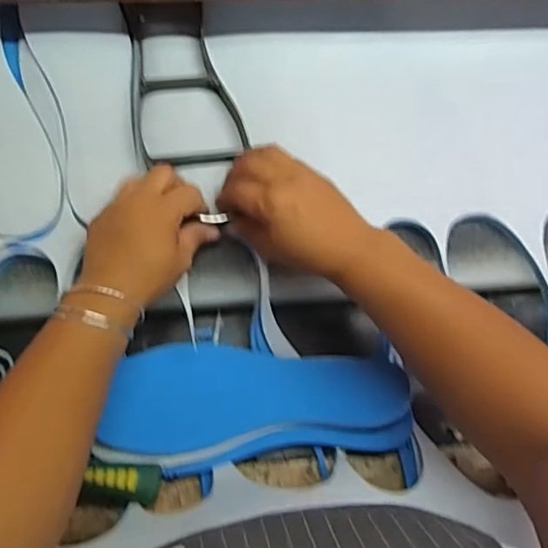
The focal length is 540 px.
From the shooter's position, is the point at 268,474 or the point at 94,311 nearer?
the point at 94,311

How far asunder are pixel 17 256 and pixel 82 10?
0.248 metres

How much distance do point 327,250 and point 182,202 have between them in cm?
12.3

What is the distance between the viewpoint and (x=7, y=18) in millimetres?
496

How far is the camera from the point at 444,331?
0.396 metres

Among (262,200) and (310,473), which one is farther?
(310,473)

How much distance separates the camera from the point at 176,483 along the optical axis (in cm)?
45.5

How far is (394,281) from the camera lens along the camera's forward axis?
0.407 metres

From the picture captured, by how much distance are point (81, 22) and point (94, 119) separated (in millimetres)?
100

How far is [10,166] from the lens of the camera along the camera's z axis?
1.529 ft

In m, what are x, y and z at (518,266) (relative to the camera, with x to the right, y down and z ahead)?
(0.236, -0.007, 0.545)

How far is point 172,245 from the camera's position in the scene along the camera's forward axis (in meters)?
0.425

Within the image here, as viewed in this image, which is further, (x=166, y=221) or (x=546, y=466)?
(x=166, y=221)

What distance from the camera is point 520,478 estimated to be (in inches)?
15.16

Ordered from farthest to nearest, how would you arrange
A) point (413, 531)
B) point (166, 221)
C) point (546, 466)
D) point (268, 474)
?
point (268, 474) > point (166, 221) > point (546, 466) > point (413, 531)

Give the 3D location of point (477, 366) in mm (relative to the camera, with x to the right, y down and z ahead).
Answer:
(141, 65, 388)

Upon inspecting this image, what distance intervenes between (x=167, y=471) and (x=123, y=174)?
0.266 metres

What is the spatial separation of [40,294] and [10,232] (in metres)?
0.060

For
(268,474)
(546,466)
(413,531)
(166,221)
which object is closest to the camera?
(413,531)

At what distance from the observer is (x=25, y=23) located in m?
0.498

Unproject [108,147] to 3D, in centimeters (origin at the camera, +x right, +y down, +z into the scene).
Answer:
(-15.4, -11.6, 49.1)

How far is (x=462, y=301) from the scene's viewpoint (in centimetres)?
39.3

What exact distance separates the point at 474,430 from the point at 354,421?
0.101m
